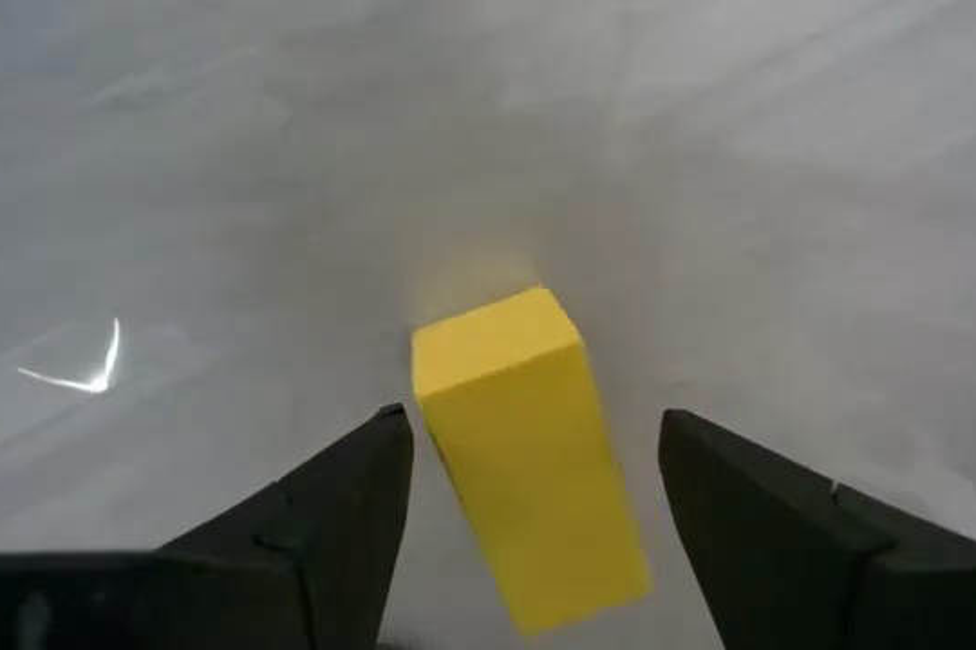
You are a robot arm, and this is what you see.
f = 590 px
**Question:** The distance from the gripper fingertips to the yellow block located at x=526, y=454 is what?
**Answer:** My estimate: 1.1 centimetres.

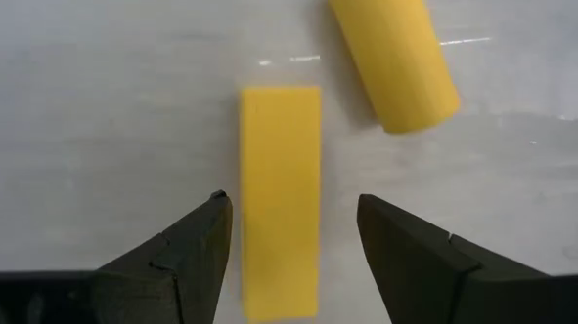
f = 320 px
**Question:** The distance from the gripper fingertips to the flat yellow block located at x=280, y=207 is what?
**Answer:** My estimate: 0.6 centimetres.

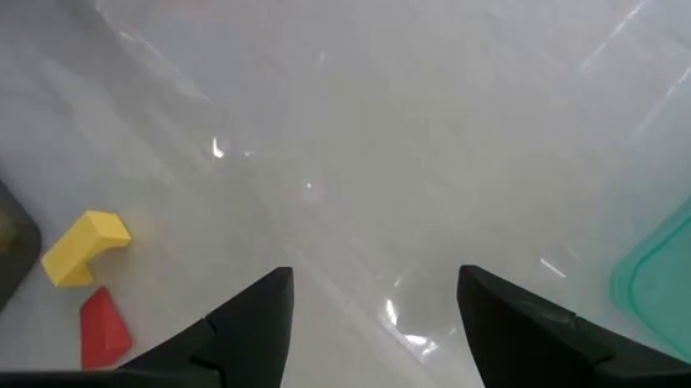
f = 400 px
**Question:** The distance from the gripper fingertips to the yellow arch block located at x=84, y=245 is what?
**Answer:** My estimate: 30.3 centimetres.

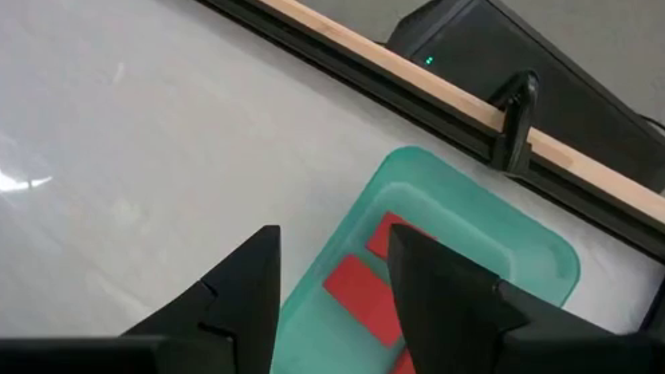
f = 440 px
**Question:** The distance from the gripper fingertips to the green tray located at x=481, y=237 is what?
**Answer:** My estimate: 24.9 centimetres.

